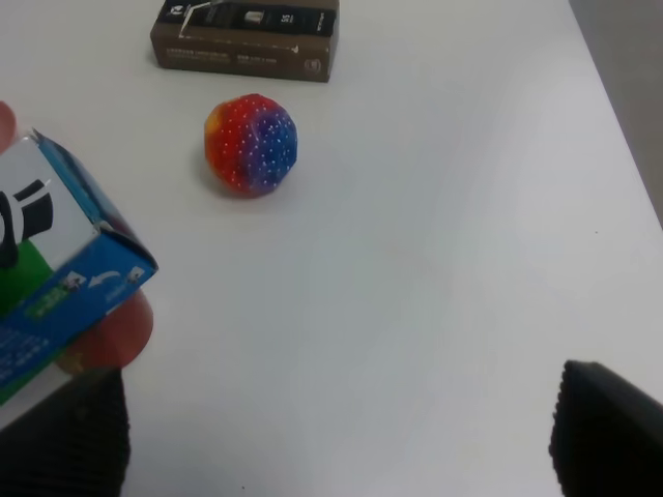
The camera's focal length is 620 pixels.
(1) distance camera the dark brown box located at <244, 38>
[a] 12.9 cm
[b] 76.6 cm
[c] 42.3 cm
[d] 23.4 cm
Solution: [c] 42.3 cm
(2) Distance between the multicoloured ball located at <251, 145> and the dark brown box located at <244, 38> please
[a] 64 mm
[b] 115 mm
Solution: [b] 115 mm
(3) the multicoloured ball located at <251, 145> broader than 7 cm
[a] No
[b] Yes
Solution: [a] No
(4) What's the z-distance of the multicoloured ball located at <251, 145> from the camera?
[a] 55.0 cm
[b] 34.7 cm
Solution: [b] 34.7 cm
